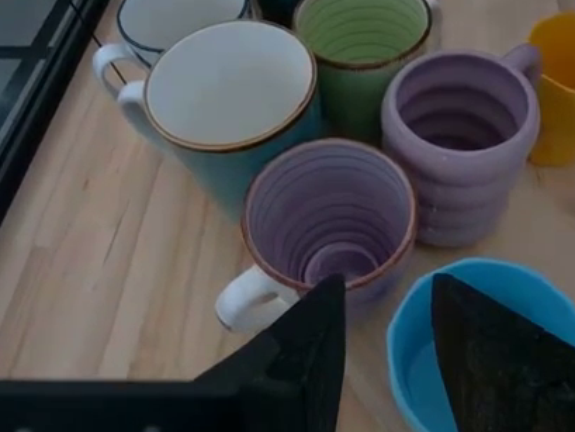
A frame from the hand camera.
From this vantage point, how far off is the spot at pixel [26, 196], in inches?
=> approximately 17.5 in
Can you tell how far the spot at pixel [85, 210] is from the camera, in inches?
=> approximately 16.7 in
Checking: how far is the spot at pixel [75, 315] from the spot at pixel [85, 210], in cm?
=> approximately 9.7 cm
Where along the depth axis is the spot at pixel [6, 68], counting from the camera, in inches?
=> approximately 75.6 in
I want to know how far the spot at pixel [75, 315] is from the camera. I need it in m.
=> approximately 0.374 m
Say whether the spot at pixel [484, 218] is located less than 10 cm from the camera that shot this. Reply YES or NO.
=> NO
